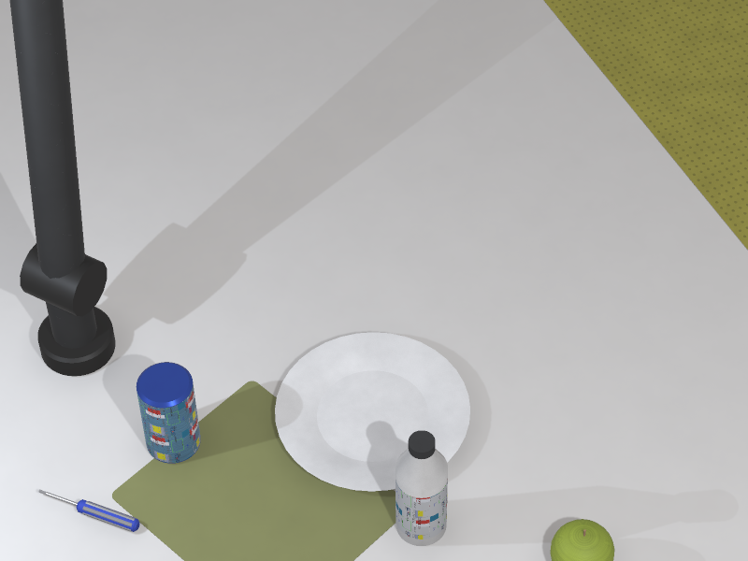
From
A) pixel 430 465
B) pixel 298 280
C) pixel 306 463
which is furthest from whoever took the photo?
pixel 298 280

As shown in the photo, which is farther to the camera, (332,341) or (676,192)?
(676,192)

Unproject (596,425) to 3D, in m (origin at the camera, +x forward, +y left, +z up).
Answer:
(2.460, -0.271, -0.176)

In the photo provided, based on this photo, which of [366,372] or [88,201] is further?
[88,201]

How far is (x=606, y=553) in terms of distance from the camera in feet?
7.485

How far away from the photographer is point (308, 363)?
2.507m

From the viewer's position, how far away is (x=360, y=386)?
2.497 meters

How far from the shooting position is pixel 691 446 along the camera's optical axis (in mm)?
2439

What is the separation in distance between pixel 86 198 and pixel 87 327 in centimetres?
28.0

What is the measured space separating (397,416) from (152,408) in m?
0.311

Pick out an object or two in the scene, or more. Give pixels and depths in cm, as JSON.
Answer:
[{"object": "screwdriver", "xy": [101, 513], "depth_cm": 237.1}, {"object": "bottle", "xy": [421, 491], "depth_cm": 226.6}]

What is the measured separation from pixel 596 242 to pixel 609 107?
247 mm

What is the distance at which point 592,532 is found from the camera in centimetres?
228.6

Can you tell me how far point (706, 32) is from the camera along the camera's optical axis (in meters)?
4.005

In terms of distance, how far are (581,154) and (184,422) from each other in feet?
2.323

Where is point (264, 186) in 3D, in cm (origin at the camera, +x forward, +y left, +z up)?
(271.6, 14.7, 12.6)

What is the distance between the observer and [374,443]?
244.2 cm

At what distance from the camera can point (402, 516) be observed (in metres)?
2.323
